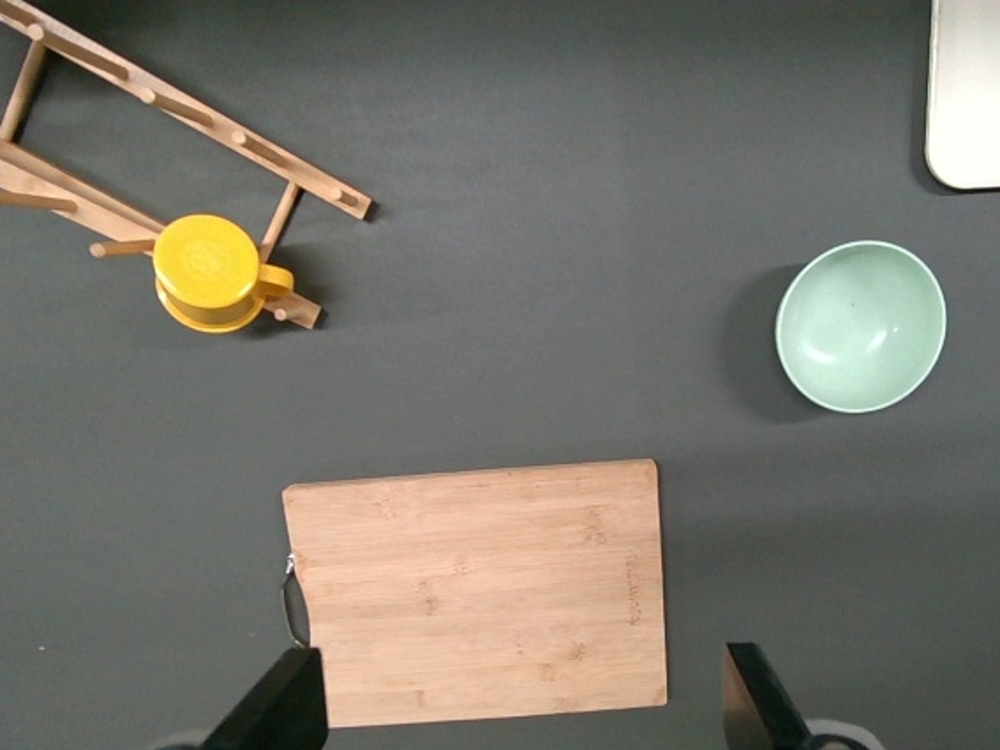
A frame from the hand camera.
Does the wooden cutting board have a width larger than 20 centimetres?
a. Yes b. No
a.
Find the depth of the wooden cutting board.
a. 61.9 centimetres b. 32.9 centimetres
a.
